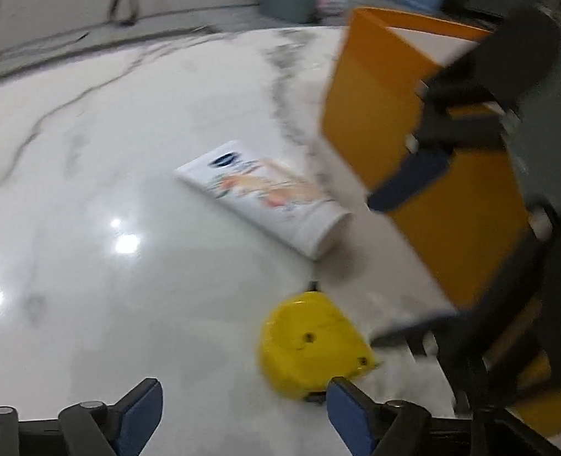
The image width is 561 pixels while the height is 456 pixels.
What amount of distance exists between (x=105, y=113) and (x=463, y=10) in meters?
2.87

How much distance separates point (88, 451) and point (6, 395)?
0.449 ft

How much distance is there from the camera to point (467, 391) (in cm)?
10.5

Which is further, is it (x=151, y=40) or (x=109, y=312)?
(x=151, y=40)

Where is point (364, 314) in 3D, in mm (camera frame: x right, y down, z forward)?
(50, 49, 233)

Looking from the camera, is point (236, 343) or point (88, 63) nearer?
point (236, 343)

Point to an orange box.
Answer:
(402,124)

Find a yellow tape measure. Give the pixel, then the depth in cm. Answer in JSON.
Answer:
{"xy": [312, 344], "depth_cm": 18.4}

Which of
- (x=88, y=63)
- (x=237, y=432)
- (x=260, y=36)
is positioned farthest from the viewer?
(x=260, y=36)

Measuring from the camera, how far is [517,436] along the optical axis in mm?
72

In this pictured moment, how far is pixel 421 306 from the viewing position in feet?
0.81

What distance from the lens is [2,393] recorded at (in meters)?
0.16

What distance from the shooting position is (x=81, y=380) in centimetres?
17.4

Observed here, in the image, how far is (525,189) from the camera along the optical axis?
0.10 m

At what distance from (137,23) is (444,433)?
5.333 feet

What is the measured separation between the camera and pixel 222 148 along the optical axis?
0.962ft

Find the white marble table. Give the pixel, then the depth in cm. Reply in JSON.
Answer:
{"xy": [50, 229], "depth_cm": 22.8}

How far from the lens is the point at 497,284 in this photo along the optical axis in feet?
0.34

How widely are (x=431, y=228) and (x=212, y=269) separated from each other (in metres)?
0.14

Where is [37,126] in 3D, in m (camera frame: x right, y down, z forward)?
(-0.196, -0.091, 0.290)

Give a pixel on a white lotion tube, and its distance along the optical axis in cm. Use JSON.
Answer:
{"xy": [270, 196], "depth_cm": 24.6}
